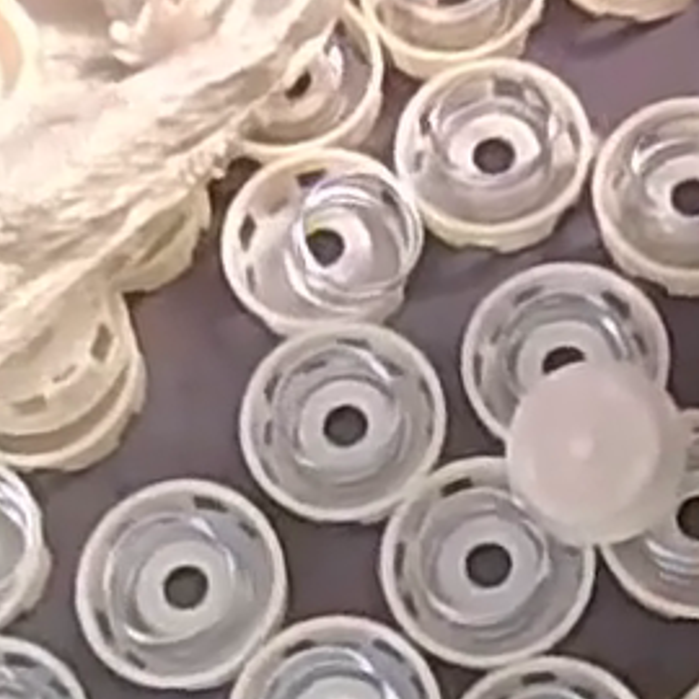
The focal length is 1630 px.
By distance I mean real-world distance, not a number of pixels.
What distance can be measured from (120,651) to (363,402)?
0.106m

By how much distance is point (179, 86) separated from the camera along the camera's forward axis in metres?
0.478

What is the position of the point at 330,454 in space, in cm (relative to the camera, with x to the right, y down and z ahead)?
(-0.6, 3.2, 50.5)

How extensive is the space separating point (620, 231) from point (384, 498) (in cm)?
11.3

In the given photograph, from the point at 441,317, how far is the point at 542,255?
3.9cm

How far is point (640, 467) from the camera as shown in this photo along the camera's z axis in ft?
1.486

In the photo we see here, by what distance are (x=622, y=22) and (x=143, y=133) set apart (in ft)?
0.582

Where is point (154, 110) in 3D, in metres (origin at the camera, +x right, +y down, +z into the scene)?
(-0.055, -0.068, 0.475)

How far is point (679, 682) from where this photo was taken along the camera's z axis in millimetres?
466

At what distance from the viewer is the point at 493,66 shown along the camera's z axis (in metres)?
0.537

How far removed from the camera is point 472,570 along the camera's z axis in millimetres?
486

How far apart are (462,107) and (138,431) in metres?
0.149

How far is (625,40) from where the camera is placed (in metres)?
0.551

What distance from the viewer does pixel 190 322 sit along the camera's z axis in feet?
1.766

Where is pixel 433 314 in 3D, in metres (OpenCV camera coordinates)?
(0.027, -0.011, 0.529)

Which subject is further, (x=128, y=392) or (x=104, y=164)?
(x=128, y=392)

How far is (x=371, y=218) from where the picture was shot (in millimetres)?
528

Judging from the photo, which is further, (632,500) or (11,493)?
(11,493)

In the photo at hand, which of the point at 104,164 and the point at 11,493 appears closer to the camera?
the point at 104,164

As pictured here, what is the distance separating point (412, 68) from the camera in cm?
55.0

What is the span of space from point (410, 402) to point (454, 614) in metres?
0.072
